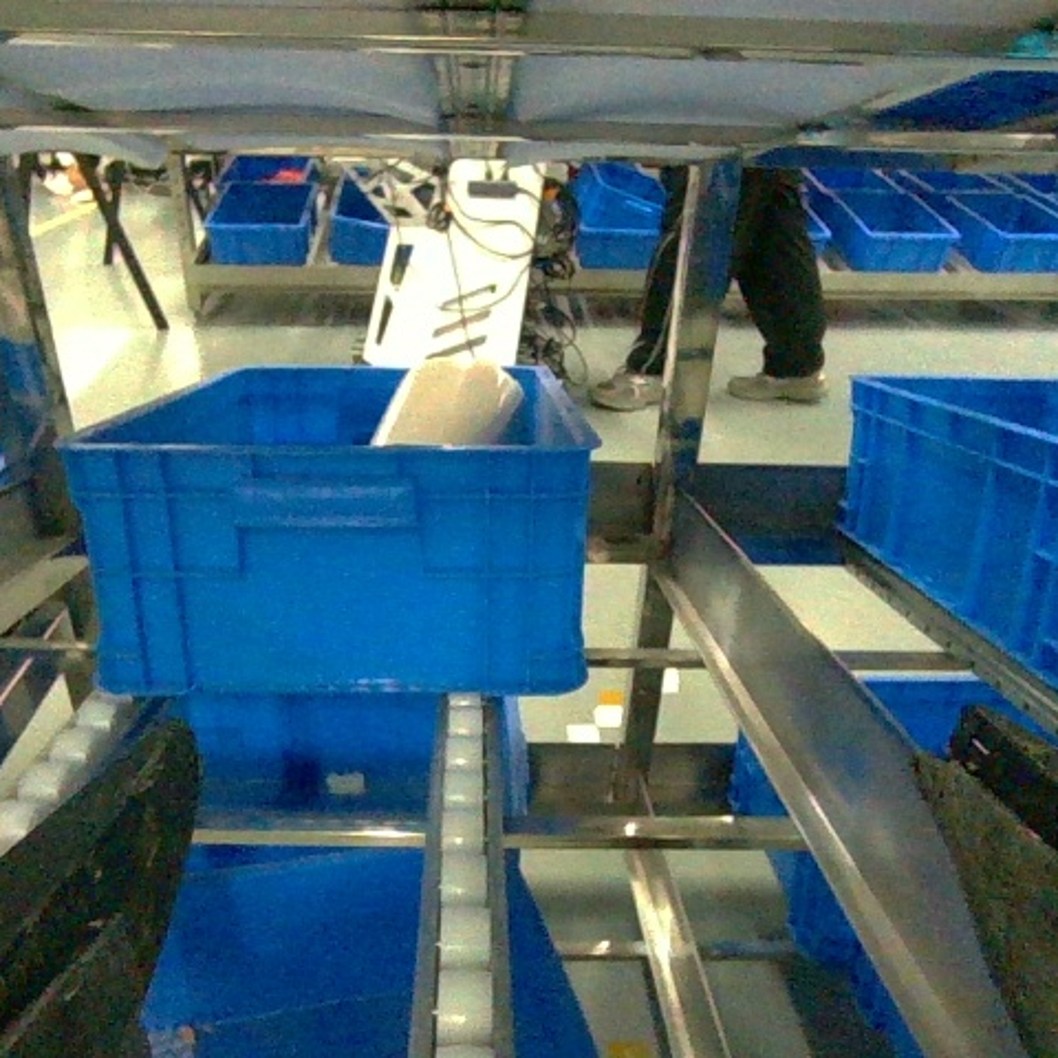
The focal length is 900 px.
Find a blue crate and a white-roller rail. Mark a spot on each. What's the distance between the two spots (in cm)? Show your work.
Blue crate: at (327, 530), depth: about 53.0 cm
White-roller rail: at (463, 880), depth: about 43.3 cm
Gap across the image: about 19.2 cm
Depth gap = 53.0 - 43.3 = 9.7 cm
Total distance = sqrt(gap across the image^2 + depth gap^2) = sqrt(19.2^2 + 9.7^2) = 21.5 cm
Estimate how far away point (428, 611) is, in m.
0.551
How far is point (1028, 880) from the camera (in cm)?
8.6
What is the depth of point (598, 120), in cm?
58.0
